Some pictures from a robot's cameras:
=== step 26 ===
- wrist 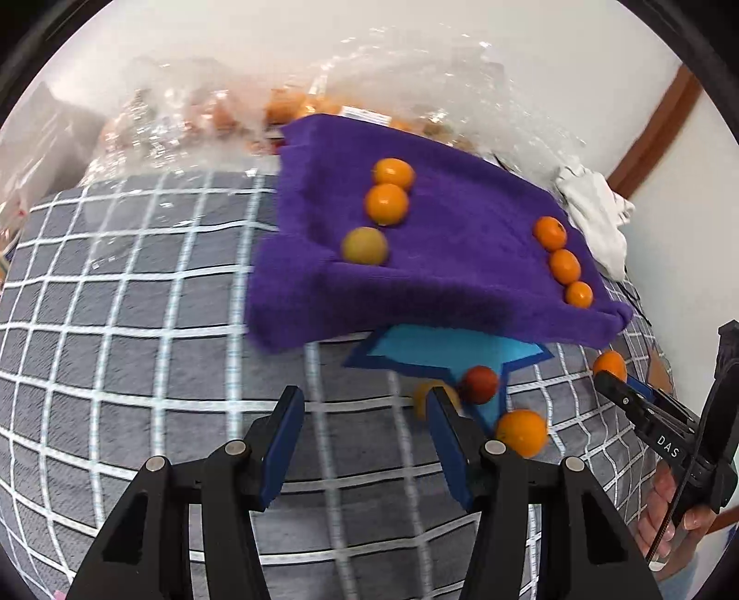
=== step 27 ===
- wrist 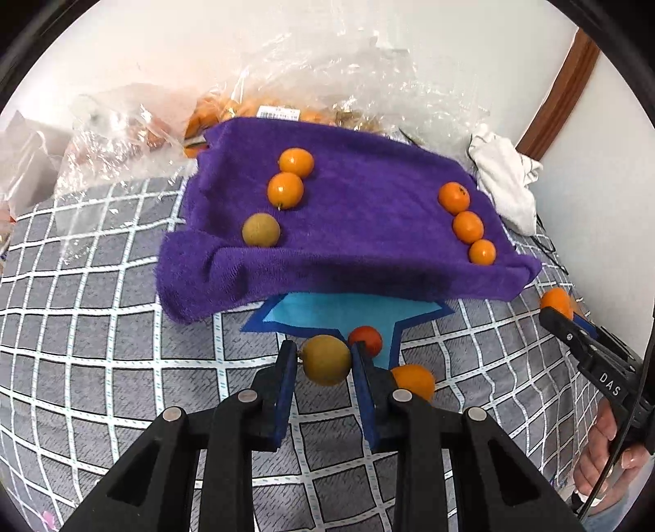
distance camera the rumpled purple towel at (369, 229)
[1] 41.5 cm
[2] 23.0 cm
[2]
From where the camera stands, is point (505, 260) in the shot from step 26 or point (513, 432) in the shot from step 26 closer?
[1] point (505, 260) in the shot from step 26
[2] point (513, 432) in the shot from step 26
[2]
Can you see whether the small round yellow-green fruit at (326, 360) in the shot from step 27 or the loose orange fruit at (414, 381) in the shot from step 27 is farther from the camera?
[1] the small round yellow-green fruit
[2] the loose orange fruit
[2]
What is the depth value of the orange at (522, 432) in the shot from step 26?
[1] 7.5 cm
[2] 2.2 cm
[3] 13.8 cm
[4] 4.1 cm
[3]
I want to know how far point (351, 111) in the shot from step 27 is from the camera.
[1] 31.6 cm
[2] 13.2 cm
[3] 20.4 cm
[1]
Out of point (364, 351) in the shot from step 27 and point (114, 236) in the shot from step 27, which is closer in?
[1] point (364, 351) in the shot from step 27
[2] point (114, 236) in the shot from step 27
[1]
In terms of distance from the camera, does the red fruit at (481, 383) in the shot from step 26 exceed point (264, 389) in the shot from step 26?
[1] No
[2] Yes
[2]
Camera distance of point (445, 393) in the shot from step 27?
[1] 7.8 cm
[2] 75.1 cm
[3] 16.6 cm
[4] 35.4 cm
[3]
